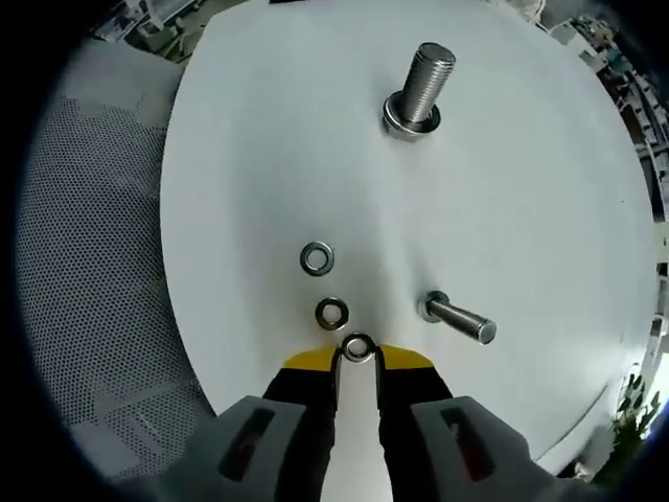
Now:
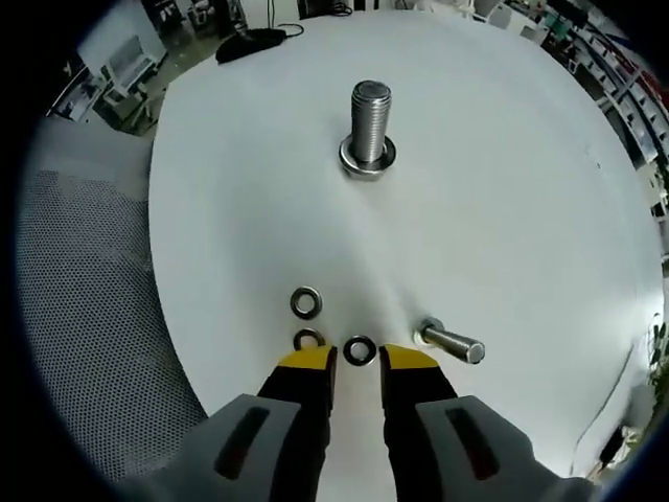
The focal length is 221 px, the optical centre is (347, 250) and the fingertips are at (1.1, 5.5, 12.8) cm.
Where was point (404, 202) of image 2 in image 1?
[438, 172]
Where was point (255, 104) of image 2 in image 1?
[302, 46]
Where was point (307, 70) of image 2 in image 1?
[367, 27]
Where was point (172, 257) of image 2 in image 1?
[183, 188]
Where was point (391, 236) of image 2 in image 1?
[417, 204]
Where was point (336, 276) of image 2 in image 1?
[353, 236]
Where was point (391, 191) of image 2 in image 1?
[426, 157]
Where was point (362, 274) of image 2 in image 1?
[380, 237]
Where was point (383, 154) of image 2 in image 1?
[427, 118]
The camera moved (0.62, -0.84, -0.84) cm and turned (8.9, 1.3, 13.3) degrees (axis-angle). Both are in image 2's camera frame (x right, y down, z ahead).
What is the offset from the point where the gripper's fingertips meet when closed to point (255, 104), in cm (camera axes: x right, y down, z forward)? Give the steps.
Match in image 1: (302, 46)
Lens distortion: too large to triangulate
Depth ≈ 17.1 cm
Right of the camera ≈ -9.2 cm
Down from the camera ≈ -14.7 cm
From the fingertips = (right, down, depth) - fingertips = (-9.2, -14.7, 17.1) - (1.1, 5.5, 12.8) = (-10.3, -20.2, 4.3) cm
Would closing now pinch that exact spot? no
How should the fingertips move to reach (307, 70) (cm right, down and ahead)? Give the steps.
Match in image 1: (367, 27)
Lens distortion: too large to triangulate
Depth ≈ 18.2 cm
Right of the camera ≈ -4.4 cm
Down from the camera ≈ -20.0 cm
From the fingertips = (right, down, depth) - fingertips = (-4.4, -20.0, 18.2) - (1.1, 5.5, 12.8) = (-5.5, -25.5, 5.4) cm
Would closing now pinch that exact spot? no
